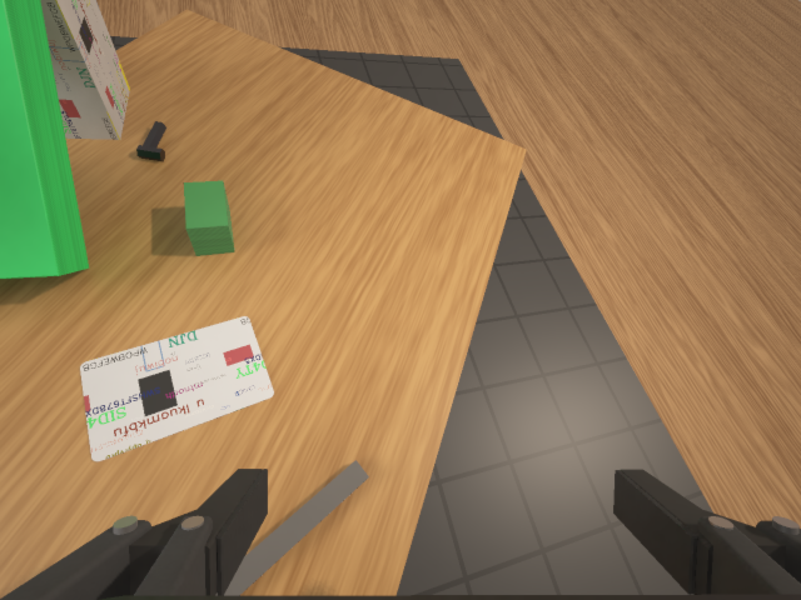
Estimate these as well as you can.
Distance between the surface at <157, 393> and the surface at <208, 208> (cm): 11.1 cm
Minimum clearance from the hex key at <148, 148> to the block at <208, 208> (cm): 5.2 cm
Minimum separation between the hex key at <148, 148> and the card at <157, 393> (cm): 14.1 cm
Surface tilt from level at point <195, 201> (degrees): 0 deg
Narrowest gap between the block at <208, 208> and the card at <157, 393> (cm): 4.9 cm
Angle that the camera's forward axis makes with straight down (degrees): 33 deg
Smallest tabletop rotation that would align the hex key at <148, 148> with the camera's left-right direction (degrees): 89 deg
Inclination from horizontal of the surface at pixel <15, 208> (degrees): 42 deg
